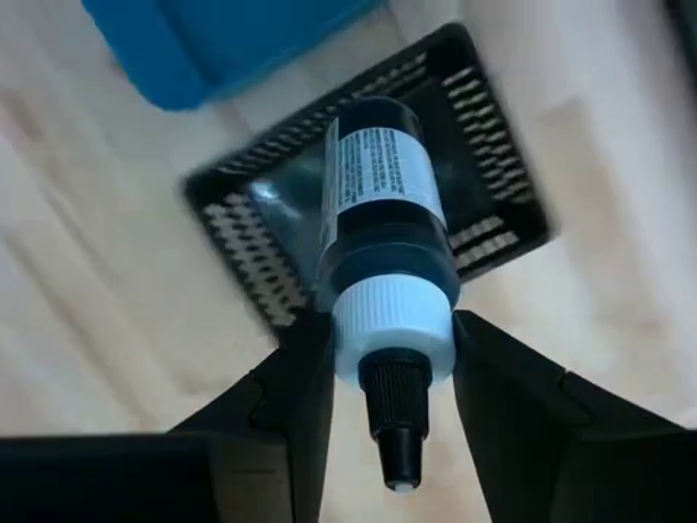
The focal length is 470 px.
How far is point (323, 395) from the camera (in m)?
0.081
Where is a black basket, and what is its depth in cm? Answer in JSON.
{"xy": [433, 74], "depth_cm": 24.1}
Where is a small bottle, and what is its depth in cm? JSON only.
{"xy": [386, 270], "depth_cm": 10.2}
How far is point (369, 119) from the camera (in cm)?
14.5
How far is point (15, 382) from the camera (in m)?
0.324
